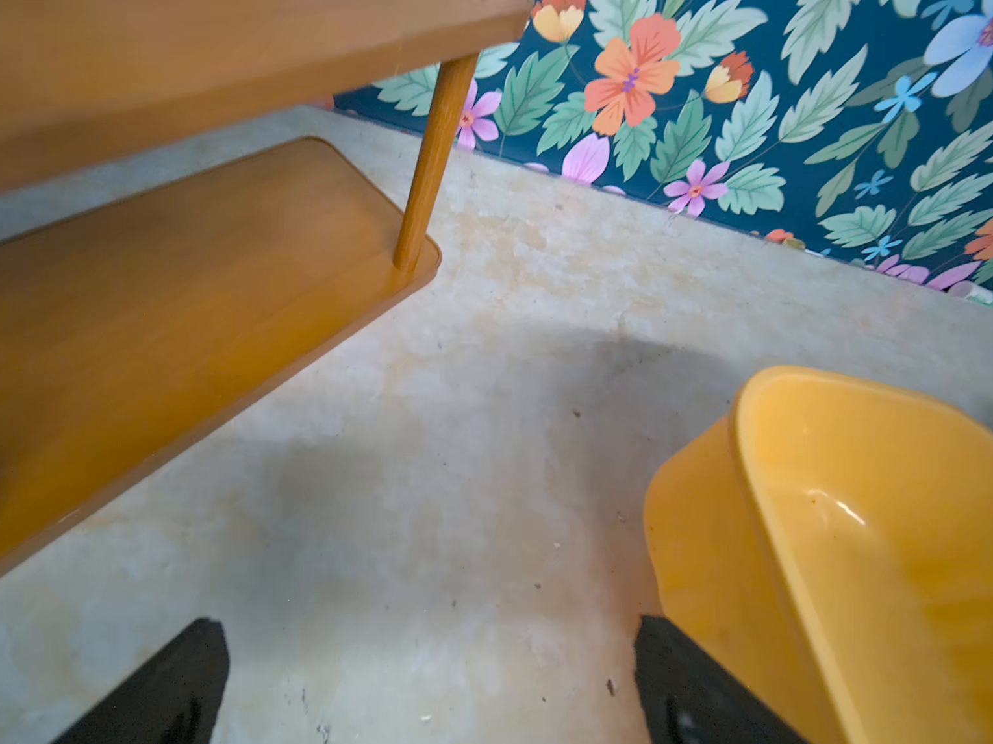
What is the distance that the fingertips are from the box seen at <916, 573>? Tell me briefly. Answer: approx 29.7 cm
